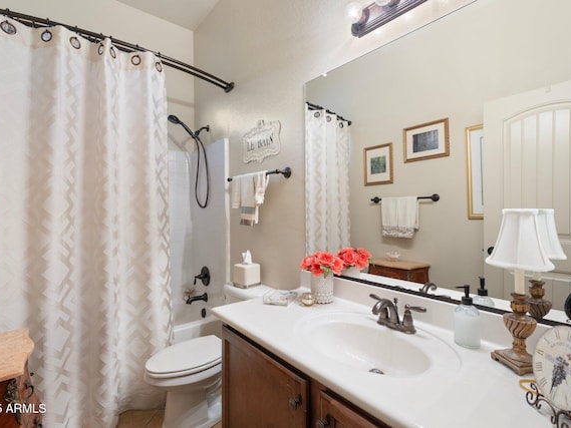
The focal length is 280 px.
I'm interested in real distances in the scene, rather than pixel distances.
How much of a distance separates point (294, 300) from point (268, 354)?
39 cm

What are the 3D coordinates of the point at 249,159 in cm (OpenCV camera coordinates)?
(-24, -37, 188)

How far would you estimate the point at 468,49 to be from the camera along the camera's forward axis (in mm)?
937

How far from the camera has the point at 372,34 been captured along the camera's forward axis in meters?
1.19

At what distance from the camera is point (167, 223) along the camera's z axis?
1815 millimetres

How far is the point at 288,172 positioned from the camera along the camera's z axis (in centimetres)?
158

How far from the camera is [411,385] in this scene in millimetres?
643

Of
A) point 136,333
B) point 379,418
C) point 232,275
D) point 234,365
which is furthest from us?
point 232,275

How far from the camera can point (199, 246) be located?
2.46 m

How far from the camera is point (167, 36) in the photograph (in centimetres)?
247

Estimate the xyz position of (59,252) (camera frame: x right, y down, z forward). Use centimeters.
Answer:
(-121, 21, 153)

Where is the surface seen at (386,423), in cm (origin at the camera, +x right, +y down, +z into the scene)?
(21, 44, 57)

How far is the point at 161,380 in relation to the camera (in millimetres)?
1411

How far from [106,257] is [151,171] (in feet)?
1.81

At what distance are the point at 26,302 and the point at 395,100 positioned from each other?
2084 millimetres

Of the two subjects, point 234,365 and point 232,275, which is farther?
point 232,275

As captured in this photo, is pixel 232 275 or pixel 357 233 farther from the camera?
pixel 232 275

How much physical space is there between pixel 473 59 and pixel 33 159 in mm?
2089

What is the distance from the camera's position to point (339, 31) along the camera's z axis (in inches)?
51.8

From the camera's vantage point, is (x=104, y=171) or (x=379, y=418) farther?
(x=104, y=171)

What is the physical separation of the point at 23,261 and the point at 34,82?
37.8 inches

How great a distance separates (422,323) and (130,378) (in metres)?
1.76

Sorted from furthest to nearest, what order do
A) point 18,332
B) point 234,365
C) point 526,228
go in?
point 18,332
point 234,365
point 526,228
